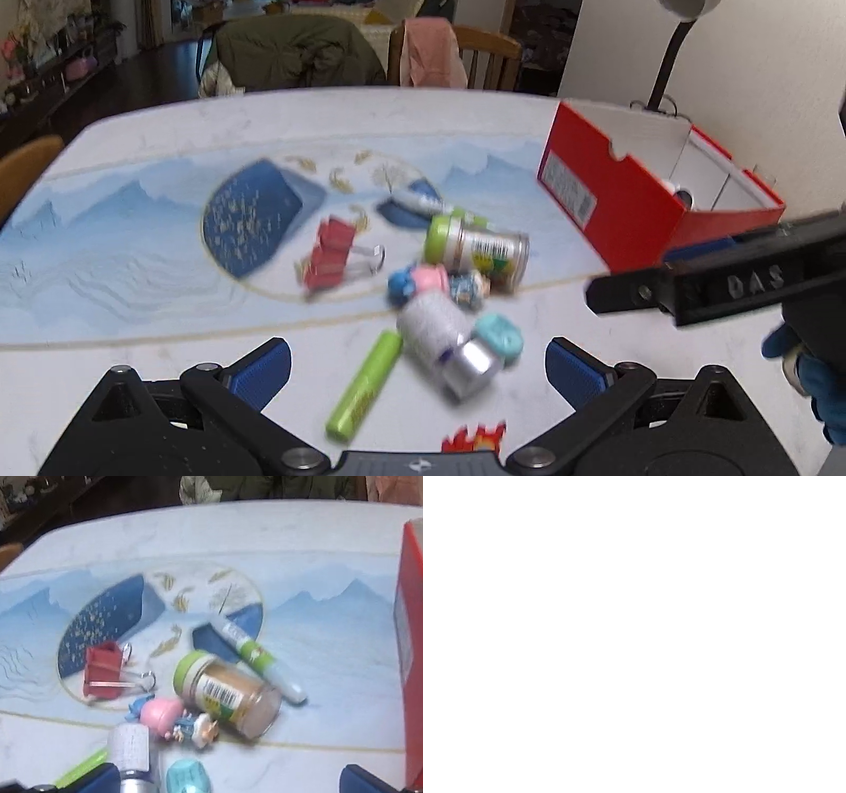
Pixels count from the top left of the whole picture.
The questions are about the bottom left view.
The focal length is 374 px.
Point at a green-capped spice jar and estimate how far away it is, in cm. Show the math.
Position in the image: (227, 694)
Endpoints: (176, 666), (273, 721)
Size in the image = √((273 − 176)² + (721 − 666)²) = 112 px
Actual size ≈ 8.8 cm
Distance = focal length × actual size ÷ size in the image = 374 × 8.8 ÷ 112 = 29.4 cm
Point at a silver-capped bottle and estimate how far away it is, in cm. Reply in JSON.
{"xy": [135, 775], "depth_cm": 24.2}
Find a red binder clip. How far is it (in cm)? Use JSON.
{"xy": [105, 673], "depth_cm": 32.5}
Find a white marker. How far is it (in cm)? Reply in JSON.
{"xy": [260, 660], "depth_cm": 32.4}
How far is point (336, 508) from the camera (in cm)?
54.8
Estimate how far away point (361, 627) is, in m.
0.356
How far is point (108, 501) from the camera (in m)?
3.001
